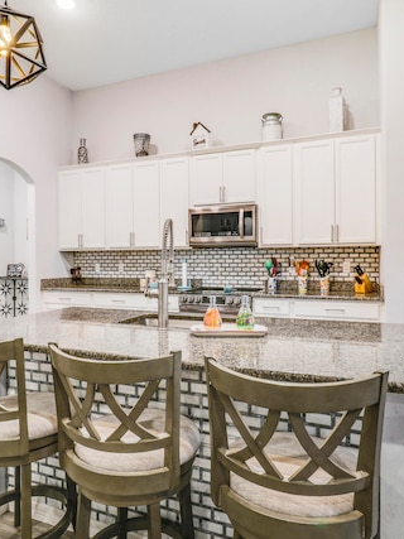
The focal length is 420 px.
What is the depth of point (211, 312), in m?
1.852
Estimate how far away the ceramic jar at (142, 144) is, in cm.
487.1
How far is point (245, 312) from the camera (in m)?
1.866
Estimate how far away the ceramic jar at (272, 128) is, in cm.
420.7
